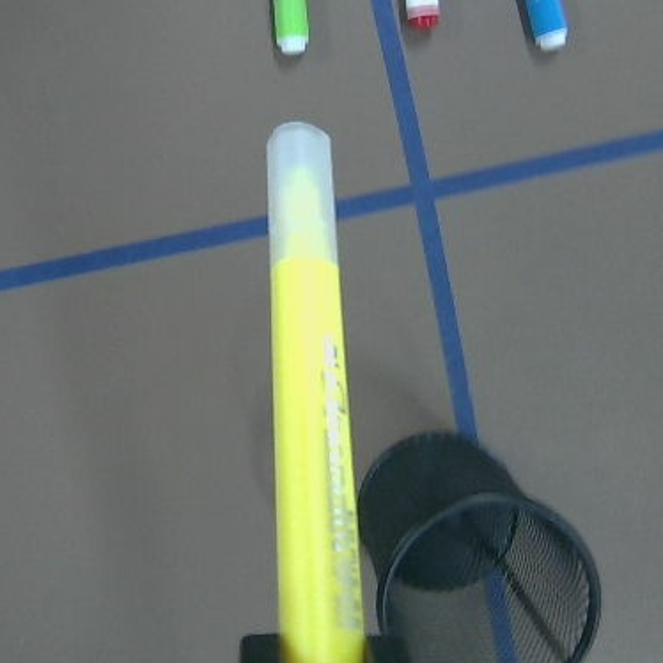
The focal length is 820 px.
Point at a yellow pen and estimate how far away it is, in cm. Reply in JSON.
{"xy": [319, 557], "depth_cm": 15.5}
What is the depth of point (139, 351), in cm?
42.0
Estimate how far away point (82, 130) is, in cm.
41.3
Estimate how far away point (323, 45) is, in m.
0.411
